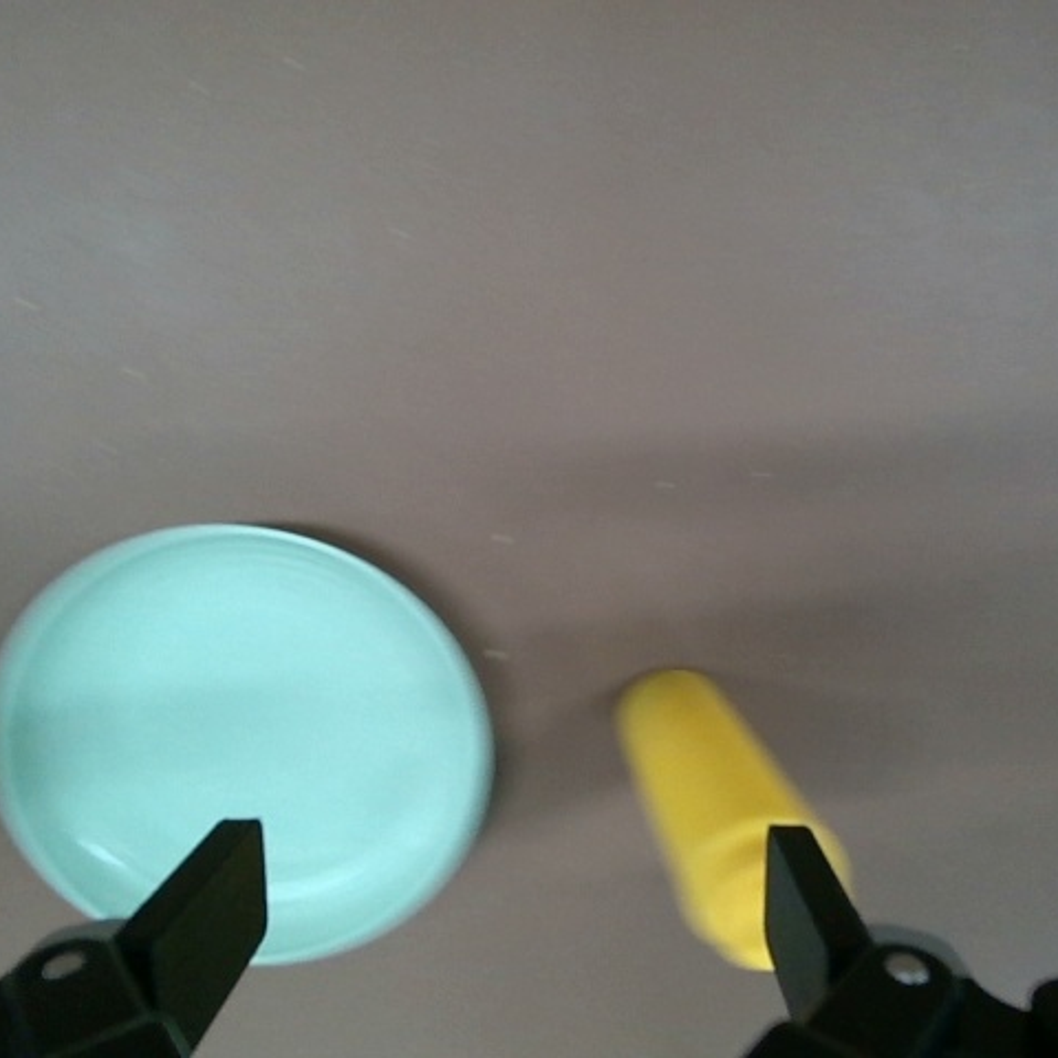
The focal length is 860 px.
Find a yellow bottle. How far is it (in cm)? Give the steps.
Pixel: (710, 783)
Endpoints: (664, 855), (777, 766)
Span in pixels = √((777 - 664)² + (855 - 766)²) = 144 px
Real span ≈ 5.2 cm
Distance = focal length · real span / span in pixels = 860 · 5.2 / 144 = 31.1 cm
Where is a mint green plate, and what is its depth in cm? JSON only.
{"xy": [210, 673], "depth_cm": 36.6}
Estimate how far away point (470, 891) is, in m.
0.406
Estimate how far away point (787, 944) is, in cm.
13.2
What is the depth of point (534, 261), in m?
0.347
